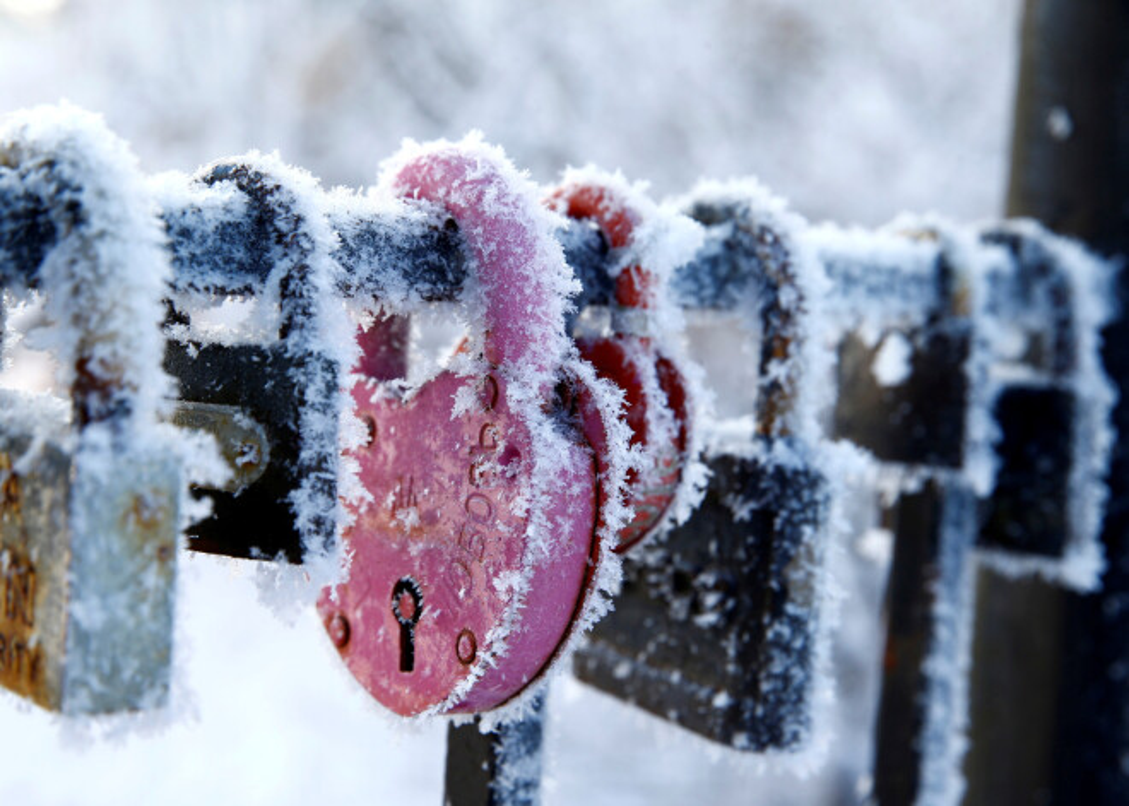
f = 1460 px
**From the camera, how far is the padlock shackle near 768,303?**
approx. 10.2in

**Give the depth of the padlock near 483,471 relative to the camera.**
approx. 8.0in

**Tell me: point 461,541 or point 767,606, which is nearer the camera?**
point 461,541

